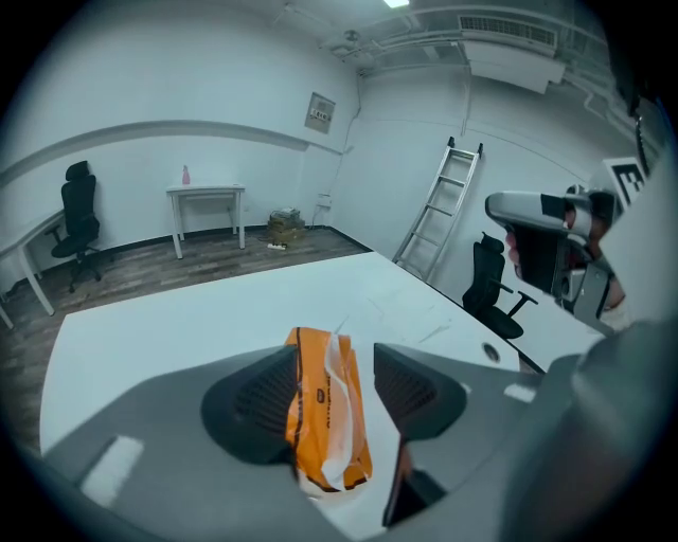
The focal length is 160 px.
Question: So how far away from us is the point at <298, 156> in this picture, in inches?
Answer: 71.4 inches

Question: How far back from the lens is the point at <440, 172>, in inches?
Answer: 50.5 inches

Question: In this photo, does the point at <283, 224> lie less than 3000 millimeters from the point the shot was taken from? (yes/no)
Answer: Yes

